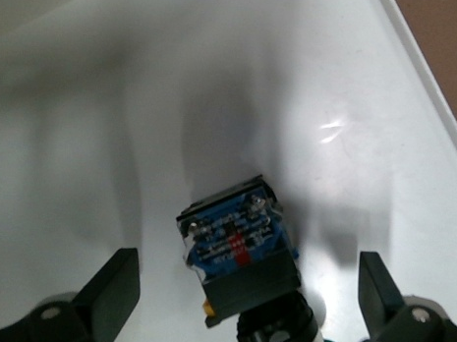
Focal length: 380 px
- Starting from the current fingertip position, how should the arm move in the gripper frame to reach the open drawer at pixel column 108, row 111?
(A) left: 2.3 in, up: 2.5 in, forward: 0.0 in (B) left: 2.3 in, down: 2.5 in, forward: 0.0 in (C) right: 2.3 in, down: 2.5 in, forward: 0.0 in (D) right: 2.3 in, up: 2.5 in, forward: 0.0 in
- (A) left: 2.3 in, up: 2.5 in, forward: 0.0 in
- State the distance between the gripper fingertips and the button at pixel column 241, row 254.
(A) 2.5 in (B) 7.9 in (C) 1.4 in (D) 4.4 in
- (C) 1.4 in
